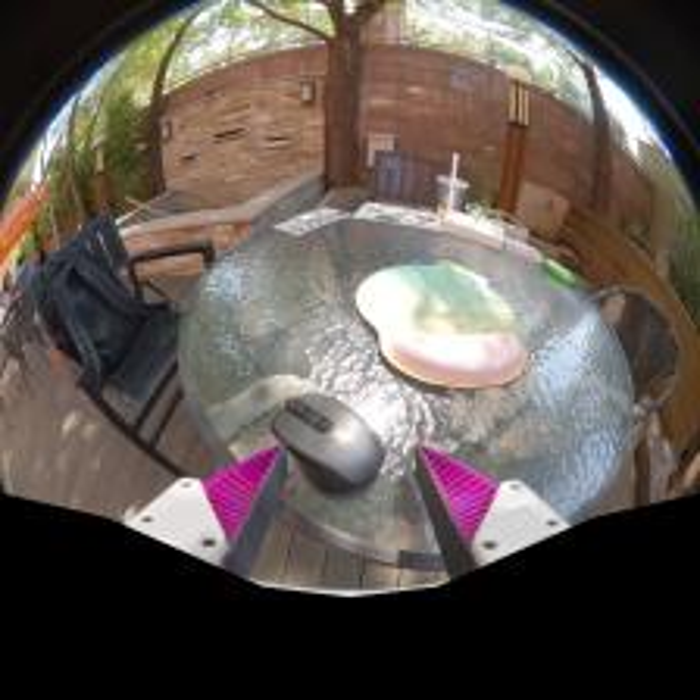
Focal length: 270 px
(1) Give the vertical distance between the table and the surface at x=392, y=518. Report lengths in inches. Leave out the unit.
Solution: 0.0
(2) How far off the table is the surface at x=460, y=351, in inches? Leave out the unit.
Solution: 1.0
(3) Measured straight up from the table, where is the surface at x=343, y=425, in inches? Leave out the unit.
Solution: 1.5
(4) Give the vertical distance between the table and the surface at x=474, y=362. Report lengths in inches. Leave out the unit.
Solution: 0.9
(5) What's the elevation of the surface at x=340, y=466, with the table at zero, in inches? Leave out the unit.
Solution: 1.3
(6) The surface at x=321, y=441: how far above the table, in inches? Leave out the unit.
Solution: 1.5
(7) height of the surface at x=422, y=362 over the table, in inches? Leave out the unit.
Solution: 0.6
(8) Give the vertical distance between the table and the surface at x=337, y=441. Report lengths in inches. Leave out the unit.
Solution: 1.5
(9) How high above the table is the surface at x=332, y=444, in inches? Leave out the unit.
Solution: 1.5
